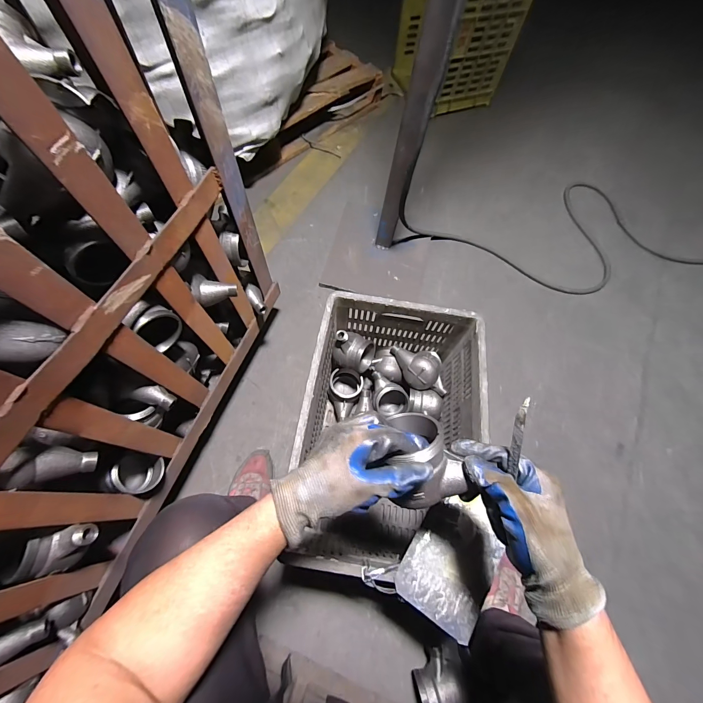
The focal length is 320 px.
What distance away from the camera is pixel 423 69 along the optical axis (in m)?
0.574

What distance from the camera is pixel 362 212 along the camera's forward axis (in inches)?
42.88

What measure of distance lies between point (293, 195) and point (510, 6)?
0.951 m

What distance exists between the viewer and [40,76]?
14.25 inches

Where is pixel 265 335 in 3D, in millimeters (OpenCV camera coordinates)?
(-240, -45, 901)

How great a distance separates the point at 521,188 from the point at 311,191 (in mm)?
785

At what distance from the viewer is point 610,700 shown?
0.767 feet

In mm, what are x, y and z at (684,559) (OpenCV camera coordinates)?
(736, 459, 714)

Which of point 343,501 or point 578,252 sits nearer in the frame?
point 343,501

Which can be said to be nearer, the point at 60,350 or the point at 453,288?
the point at 60,350

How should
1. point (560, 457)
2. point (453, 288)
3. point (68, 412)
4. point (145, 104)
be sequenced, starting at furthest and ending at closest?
point (453, 288) > point (560, 457) > point (68, 412) > point (145, 104)

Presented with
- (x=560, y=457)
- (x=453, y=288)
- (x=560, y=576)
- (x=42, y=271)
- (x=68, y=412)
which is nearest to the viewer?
(x=560, y=576)

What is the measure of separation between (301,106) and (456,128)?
0.687m

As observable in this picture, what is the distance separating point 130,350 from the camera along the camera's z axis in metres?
0.438

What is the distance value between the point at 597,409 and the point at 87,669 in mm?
1052

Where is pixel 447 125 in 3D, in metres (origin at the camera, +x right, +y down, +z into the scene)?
(0.412, -0.969, 1.384)

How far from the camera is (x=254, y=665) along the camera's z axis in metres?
0.345

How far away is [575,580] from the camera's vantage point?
260mm

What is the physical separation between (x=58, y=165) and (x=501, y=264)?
1104 millimetres

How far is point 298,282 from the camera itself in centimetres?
97.8

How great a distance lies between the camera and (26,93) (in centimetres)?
24.9

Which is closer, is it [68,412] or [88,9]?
[88,9]

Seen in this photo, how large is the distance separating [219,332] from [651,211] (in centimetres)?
150.7
